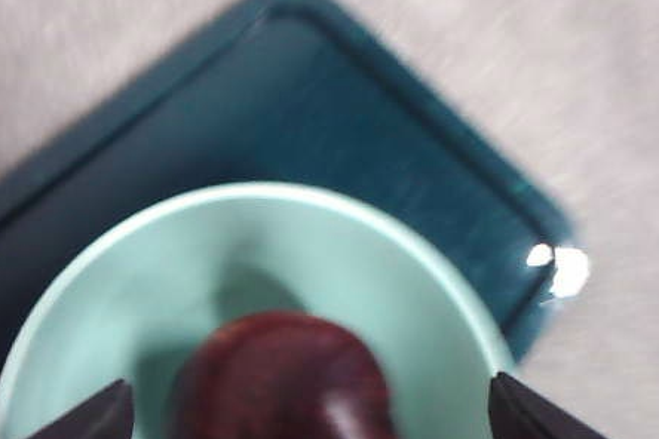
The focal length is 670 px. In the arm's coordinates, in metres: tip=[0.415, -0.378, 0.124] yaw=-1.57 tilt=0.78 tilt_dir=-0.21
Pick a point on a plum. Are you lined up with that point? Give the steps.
Plum: at (285, 435)
Spot straight below the gripper: (285, 422)
Gap right in the picture ≈ 0.000 m
Gap up in the picture ≈ -0.003 m
Picture right, in the arm's axes = (cos(yaw), sin(yaw)) = (cos(-1.57), sin(-1.57)) = (0.001, -1.000)
Picture up, in the arm's axes = (-sin(yaw), cos(yaw)) = (1.000, 0.001)
Move = gap right * picture right + gap up * picture up = 0.000 * (0.001, -1.000) + (-0.003) * (1.000, 0.001) = (-0.003, 0.000) m
Goal = tip + move = (0.415, -0.378) + (-0.003, 0.000) = (0.412, -0.378) m
Length of the move = sqrt((-0.003)^2 + 0.000^2) = 0.003 m
Lined up (within 0.02 m)? 0.003 < 0.02, so yes
